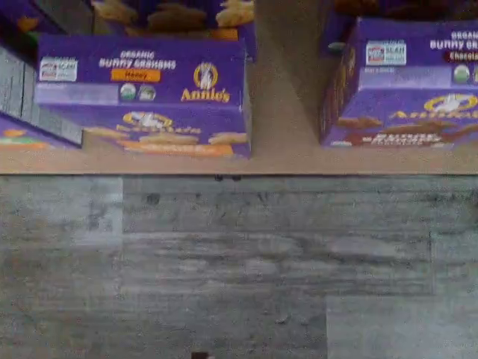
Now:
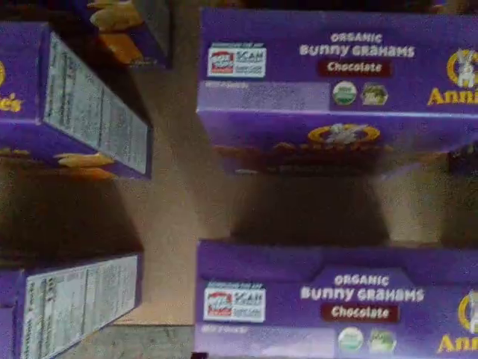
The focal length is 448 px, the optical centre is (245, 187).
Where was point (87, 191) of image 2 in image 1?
hidden
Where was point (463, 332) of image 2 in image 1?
out of view
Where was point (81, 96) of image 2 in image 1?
out of view
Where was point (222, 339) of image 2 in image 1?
[377, 78]
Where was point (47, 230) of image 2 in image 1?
hidden
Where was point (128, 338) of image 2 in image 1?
[228, 202]
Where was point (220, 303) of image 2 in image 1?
[375, 56]
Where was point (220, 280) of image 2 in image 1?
[375, 42]
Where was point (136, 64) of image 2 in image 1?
out of view
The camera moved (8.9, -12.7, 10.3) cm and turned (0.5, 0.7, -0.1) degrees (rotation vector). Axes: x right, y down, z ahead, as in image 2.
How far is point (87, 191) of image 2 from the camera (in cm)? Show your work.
Match in image 1: hidden, so can't triangulate
Depth: about 39.5 cm
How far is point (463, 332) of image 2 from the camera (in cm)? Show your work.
Match in image 1: out of view, so can't triangulate
Depth: about 17.9 cm
